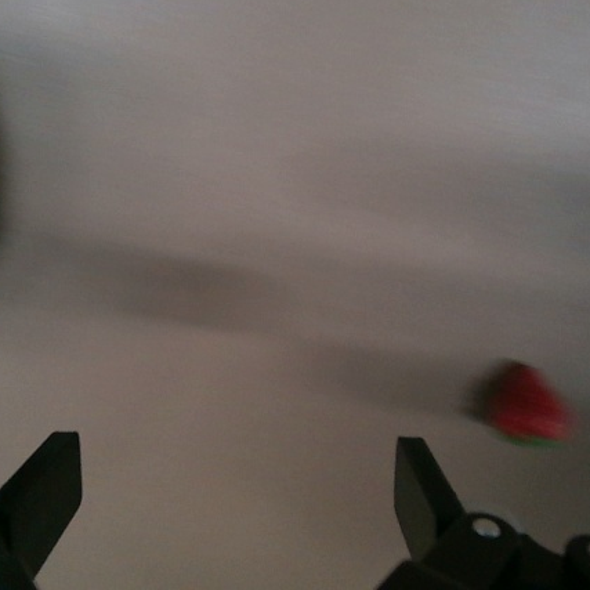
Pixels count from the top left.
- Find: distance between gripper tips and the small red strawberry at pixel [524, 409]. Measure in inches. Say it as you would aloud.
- Six inches.
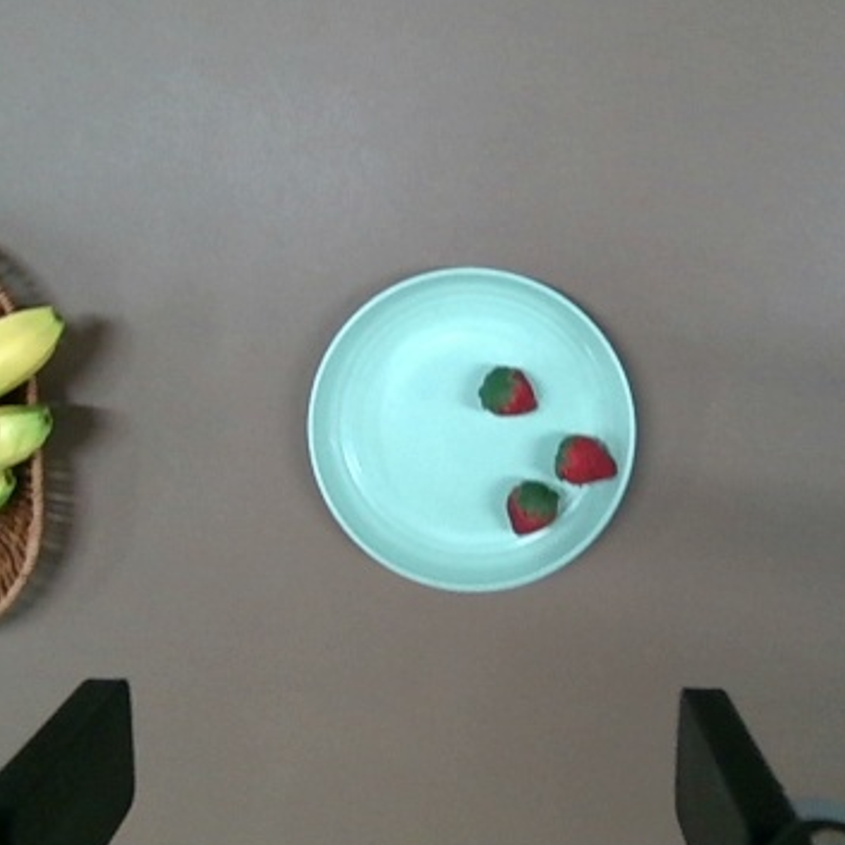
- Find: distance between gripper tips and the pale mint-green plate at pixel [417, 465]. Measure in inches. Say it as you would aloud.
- Seventeen inches.
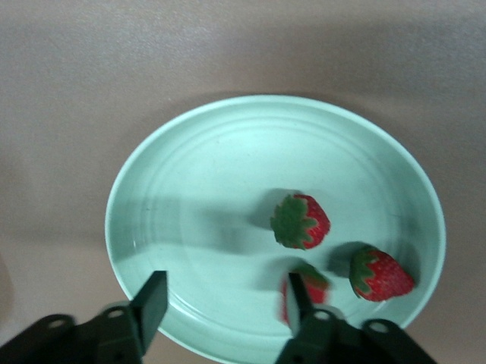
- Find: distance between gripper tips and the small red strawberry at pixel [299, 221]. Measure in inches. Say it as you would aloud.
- Two inches.
